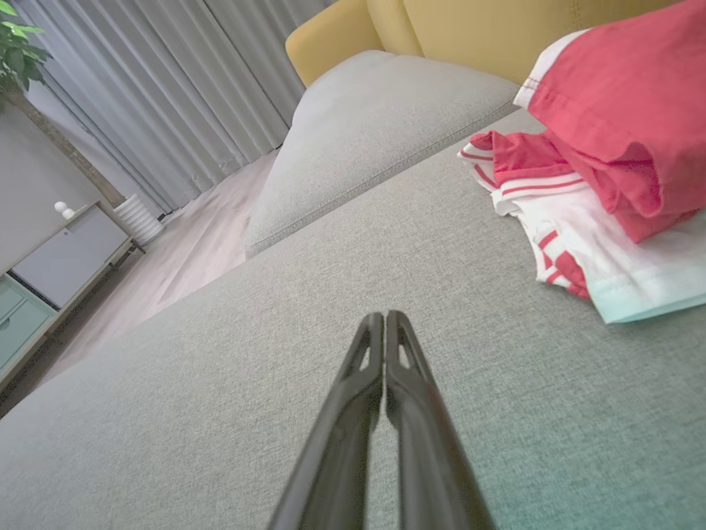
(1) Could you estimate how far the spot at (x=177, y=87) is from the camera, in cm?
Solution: 340.2 cm.
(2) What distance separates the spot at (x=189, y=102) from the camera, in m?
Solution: 3.463 m.
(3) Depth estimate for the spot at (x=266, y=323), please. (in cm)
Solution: 28.0 cm.
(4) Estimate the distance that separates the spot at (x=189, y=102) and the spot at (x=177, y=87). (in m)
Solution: 0.145 m.
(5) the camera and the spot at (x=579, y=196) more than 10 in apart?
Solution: No.
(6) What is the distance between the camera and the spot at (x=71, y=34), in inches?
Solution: 124.6 in.
